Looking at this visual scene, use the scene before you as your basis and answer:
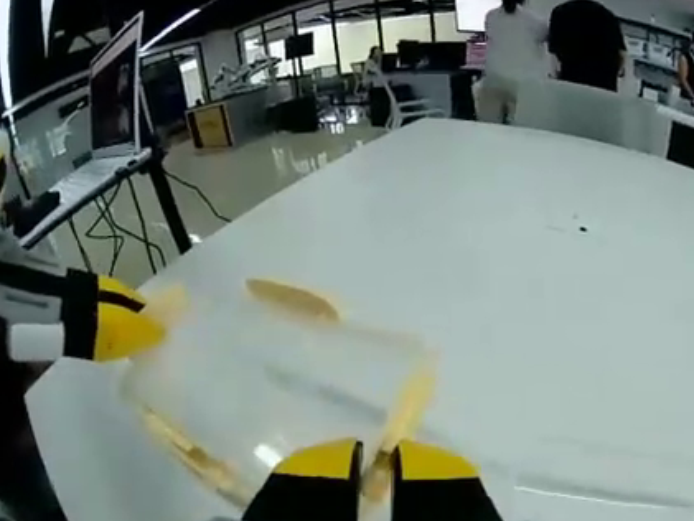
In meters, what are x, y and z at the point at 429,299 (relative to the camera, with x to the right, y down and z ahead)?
(0.078, 0.037, 0.322)

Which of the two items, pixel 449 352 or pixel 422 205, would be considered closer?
pixel 449 352

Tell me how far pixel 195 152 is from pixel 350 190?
14.611 feet

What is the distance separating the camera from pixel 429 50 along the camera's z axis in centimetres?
358.9

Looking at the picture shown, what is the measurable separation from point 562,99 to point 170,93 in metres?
5.750

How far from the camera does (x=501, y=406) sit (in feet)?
0.694

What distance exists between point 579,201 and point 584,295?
24.8 cm

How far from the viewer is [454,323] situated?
0.289 m

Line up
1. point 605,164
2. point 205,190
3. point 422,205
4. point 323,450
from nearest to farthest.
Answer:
point 323,450
point 422,205
point 605,164
point 205,190

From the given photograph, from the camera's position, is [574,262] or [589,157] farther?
[589,157]

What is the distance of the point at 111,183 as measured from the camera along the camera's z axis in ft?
1.459

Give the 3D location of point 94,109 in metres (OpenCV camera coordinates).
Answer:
(-0.542, -0.322, 0.540)

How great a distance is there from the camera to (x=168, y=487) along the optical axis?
0.187m

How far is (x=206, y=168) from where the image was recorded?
3.361 meters

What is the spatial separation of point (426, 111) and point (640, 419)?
2292 mm

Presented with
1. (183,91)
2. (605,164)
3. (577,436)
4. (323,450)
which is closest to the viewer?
(323,450)

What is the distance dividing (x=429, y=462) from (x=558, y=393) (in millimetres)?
184

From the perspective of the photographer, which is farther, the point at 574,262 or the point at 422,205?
the point at 422,205

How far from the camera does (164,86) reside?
4.565 m

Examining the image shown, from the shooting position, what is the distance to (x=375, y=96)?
3.286 m

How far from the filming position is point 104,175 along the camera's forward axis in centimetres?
44.7

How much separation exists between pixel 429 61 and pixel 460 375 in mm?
4300

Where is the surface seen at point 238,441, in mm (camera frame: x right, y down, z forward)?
(-74, 119, 200)
